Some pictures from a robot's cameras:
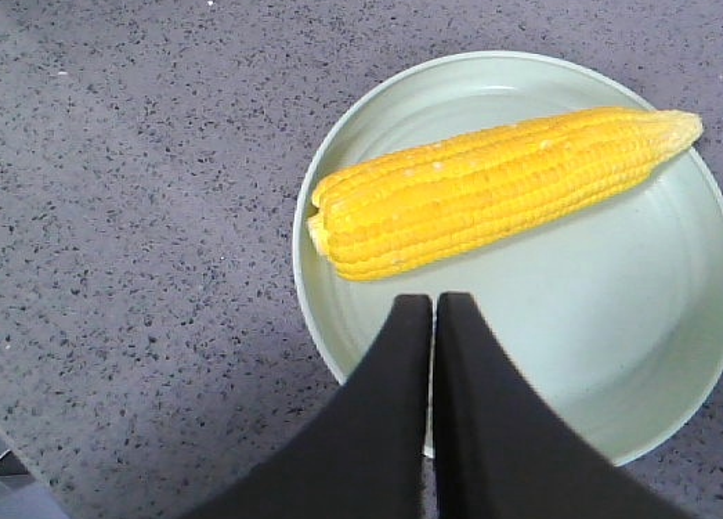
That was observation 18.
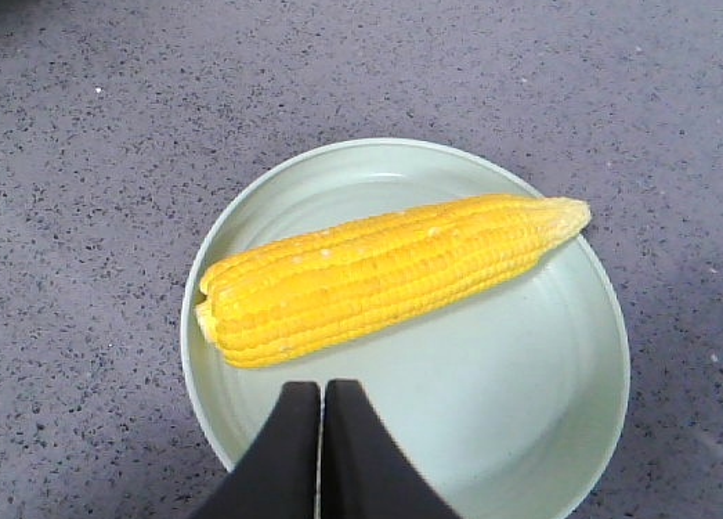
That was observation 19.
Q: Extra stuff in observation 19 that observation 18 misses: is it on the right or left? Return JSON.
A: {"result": "right"}
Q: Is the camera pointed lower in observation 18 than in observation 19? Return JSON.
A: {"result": "yes"}
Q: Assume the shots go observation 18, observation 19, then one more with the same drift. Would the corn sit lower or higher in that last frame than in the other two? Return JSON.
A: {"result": "lower"}
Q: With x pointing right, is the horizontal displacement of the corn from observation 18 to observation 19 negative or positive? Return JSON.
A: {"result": "negative"}
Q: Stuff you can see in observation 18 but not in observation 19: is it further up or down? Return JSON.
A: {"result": "down"}
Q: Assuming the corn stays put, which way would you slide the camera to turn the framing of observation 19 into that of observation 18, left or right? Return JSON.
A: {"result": "left"}
